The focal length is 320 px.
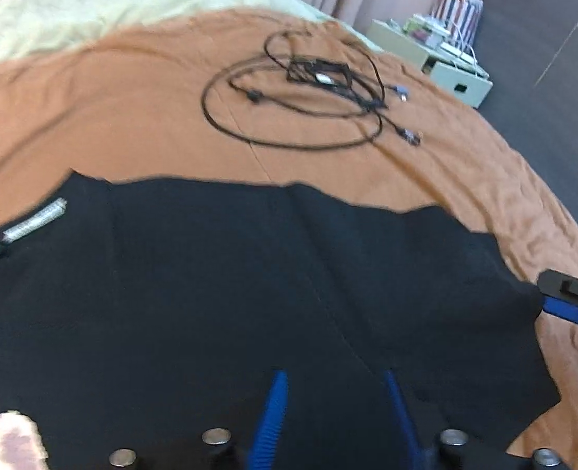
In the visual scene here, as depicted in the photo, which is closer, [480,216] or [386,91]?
[480,216]

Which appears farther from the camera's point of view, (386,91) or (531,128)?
(531,128)

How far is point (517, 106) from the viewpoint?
1008 mm

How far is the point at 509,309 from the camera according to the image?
194 mm

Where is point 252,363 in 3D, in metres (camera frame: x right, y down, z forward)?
(-0.020, 0.065, 0.154)

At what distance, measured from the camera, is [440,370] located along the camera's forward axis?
0.163 meters

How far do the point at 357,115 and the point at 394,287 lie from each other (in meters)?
0.228

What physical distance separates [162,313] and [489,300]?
216 millimetres

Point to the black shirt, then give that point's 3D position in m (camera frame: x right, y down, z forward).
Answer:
[236, 295], at (-0.030, 0.034, 0.179)

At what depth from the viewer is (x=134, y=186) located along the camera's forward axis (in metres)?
0.220

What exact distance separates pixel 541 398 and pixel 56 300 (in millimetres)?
335

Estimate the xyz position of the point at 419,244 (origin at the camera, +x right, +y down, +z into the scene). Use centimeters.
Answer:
(9.8, 0.5, 22.9)

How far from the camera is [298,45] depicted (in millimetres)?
438

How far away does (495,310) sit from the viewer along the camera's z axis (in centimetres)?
19.1

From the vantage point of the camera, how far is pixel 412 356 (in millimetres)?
168

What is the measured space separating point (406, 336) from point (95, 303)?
186 millimetres

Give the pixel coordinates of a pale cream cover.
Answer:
(84,2)

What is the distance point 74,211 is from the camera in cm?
19.5

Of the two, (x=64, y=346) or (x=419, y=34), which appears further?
(x=419, y=34)
